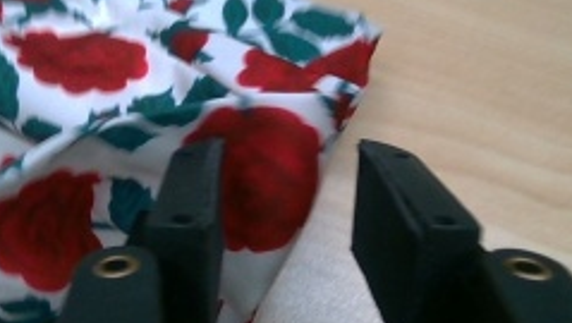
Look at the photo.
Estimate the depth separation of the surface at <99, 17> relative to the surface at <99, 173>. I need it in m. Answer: 0.045
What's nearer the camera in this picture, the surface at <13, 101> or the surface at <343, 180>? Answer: surface at <13, 101>
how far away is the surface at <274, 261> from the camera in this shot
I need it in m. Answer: 0.118
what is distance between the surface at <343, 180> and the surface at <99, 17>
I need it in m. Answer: 0.092
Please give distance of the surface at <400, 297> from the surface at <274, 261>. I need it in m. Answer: 0.043
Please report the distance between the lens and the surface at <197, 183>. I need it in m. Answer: 0.082
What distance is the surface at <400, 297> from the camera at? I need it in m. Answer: 0.080
